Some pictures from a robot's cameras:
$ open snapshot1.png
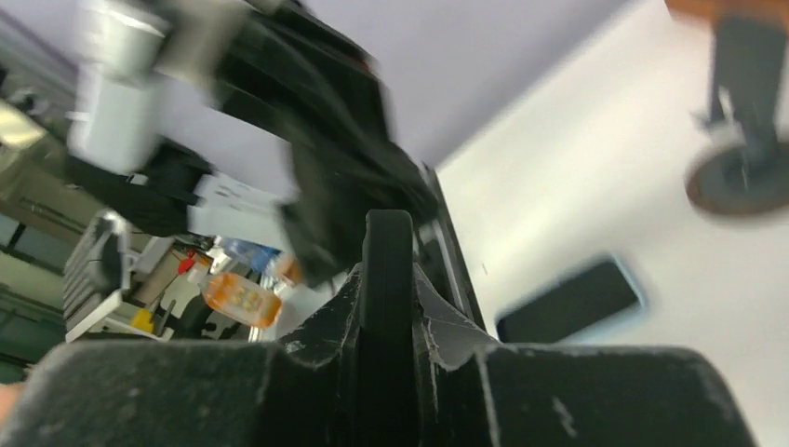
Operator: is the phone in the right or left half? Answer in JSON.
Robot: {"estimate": "right"}
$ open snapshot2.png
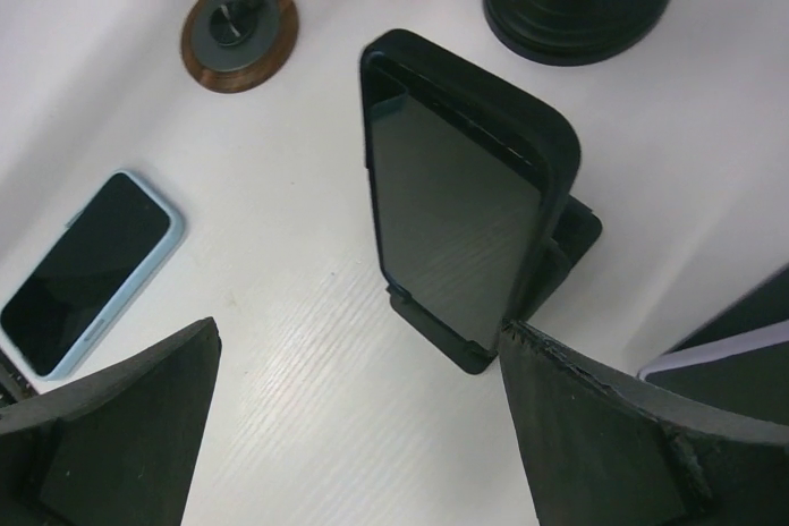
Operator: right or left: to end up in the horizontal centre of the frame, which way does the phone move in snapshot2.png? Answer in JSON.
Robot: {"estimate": "right"}
